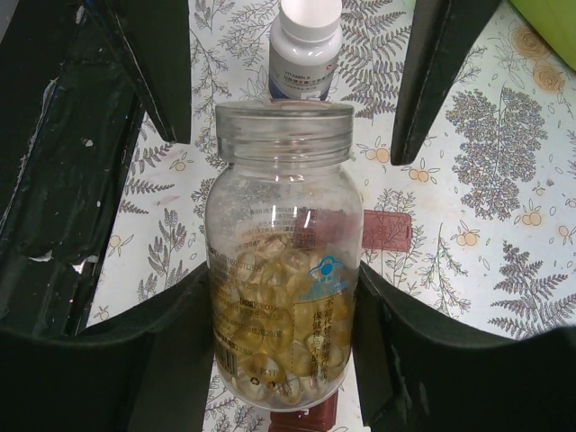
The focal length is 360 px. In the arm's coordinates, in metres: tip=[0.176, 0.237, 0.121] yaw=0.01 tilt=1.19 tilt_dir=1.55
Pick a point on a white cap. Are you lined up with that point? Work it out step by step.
White cap: pixel (309, 20)
Going straight down, the gripper lands at: (285, 265)
Gap right in the image: about 0.015 m
Gap up in the image: about 0.153 m
Image right, in the arm's axes = (cos(yaw), sin(yaw)) = (cos(0.01), sin(0.01)) = (1.000, 0.010)
Image up, in the arm's axes = (-sin(yaw), cos(yaw)) = (-0.010, 1.000)
Move = gap right * image right + gap up * image up = 0.015 * (1.000, 0.010) + 0.153 * (-0.010, 1.000) = (0.013, 0.153) m
Goal = tip + move = (0.176, 0.237) + (0.013, 0.153) = (0.189, 0.390) m
Length of the move = sqrt(0.013^2 + 0.153^2) = 0.154 m
Lined up (within 0.02 m)? 0.154 >= 0.02, so no
